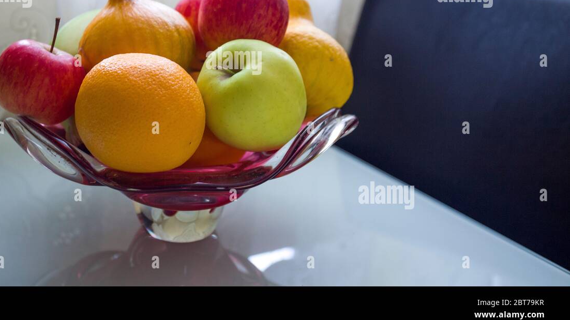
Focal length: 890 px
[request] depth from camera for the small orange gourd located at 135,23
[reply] approx. 666 millimeters
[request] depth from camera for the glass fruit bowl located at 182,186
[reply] approx. 589 millimeters
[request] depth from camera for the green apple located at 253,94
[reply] approx. 627 millimeters
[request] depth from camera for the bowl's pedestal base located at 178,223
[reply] approx. 684 millimeters
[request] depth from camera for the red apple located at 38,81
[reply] approx. 642 millimeters
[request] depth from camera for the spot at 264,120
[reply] approx. 630 millimeters
